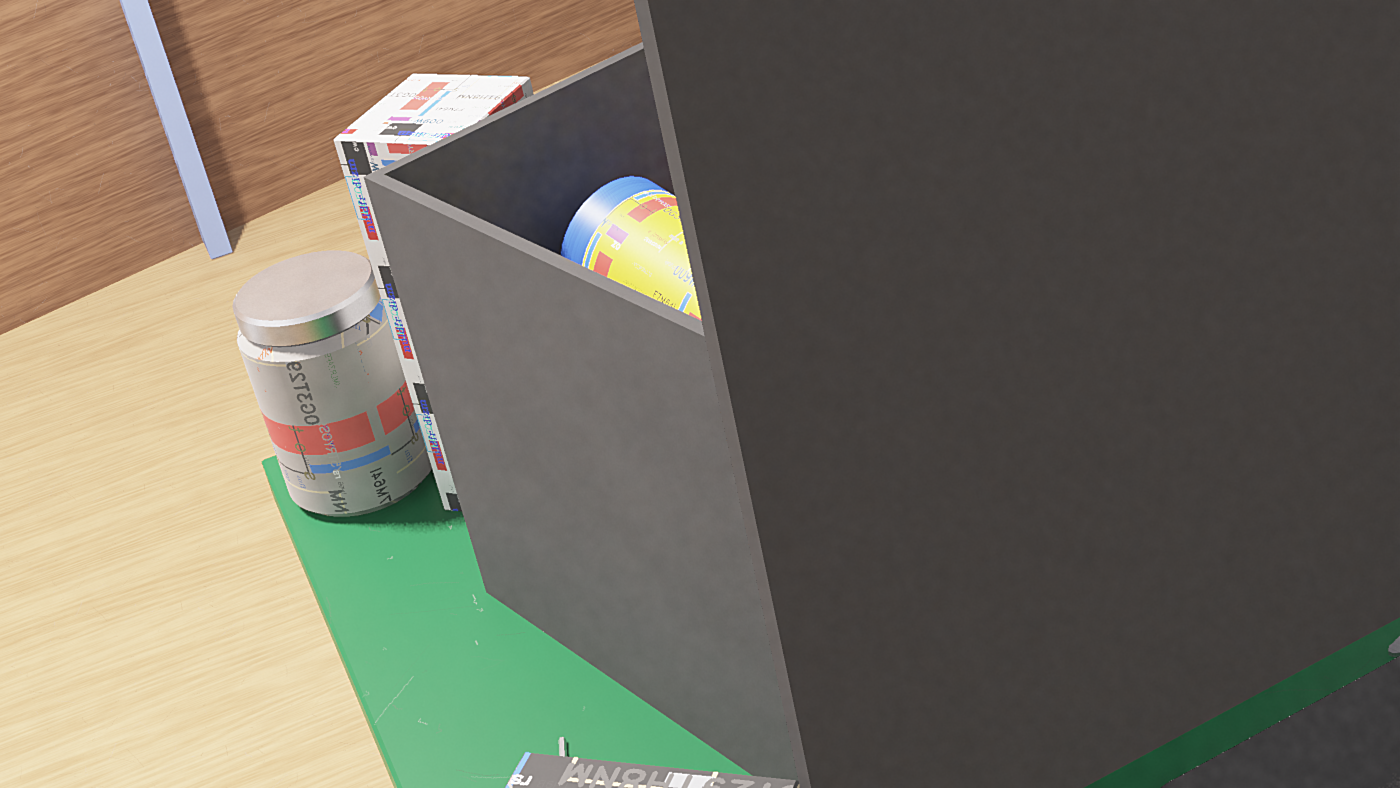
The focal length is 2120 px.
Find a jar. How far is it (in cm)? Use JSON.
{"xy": [330, 383], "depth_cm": 103.0}
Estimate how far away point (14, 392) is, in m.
2.992
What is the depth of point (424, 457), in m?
1.083
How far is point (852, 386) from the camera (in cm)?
53.8
